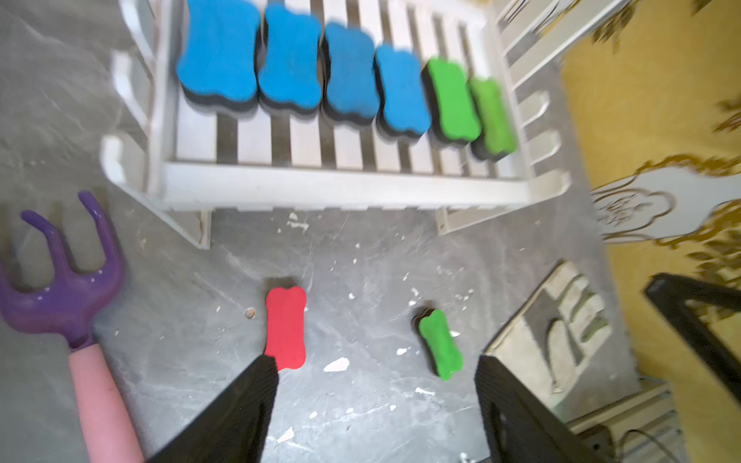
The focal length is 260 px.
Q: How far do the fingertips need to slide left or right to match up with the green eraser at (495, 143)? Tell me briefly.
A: Just about 105 mm right.
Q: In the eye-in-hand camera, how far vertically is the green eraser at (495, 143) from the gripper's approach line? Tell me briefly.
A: Just 46 mm up.
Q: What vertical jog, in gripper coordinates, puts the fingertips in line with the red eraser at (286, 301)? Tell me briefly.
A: Go 89 mm down.
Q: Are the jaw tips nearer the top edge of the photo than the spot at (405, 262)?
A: No.
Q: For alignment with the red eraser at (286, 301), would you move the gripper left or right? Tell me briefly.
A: Left, judging by the image.
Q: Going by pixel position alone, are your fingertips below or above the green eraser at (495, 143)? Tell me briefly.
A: The fingertips appear below the green eraser at (495, 143) in the photo.
